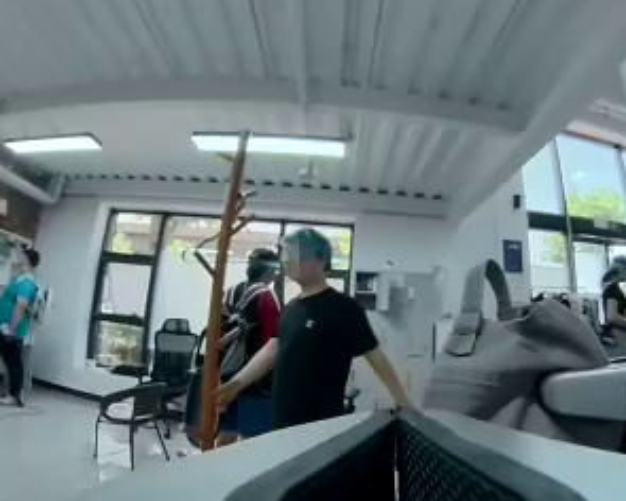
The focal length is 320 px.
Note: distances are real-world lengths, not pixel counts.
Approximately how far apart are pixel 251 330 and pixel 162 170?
3.021 meters

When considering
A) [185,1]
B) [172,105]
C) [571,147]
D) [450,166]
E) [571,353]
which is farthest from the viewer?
[571,147]

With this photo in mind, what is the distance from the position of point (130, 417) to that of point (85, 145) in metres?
2.312

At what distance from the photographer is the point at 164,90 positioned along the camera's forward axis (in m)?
2.308

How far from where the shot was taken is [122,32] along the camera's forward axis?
6.170 feet

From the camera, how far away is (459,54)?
5.806ft

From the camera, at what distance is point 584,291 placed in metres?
3.809

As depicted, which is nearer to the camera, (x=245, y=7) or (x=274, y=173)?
(x=245, y=7)

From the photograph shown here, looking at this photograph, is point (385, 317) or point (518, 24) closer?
point (518, 24)

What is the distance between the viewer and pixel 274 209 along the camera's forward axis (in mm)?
4147

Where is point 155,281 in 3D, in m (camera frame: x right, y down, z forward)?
(-2.114, 0.405, 4.232)

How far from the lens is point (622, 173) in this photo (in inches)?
165.32

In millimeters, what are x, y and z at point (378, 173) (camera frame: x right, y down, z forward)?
(731, -889, 3526)

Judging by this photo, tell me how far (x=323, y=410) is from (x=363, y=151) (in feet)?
8.452

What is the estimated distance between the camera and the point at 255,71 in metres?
2.229

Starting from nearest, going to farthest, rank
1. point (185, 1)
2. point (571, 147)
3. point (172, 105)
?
point (185, 1)
point (172, 105)
point (571, 147)

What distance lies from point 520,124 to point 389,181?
1.792m

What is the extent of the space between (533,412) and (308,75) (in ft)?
8.000

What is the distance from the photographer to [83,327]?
13.414 feet

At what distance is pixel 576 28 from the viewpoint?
128.6 cm

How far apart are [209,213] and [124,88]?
7.172ft

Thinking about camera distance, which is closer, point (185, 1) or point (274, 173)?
point (185, 1)

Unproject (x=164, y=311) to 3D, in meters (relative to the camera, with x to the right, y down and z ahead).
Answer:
(-1.969, 0.784, 4.148)
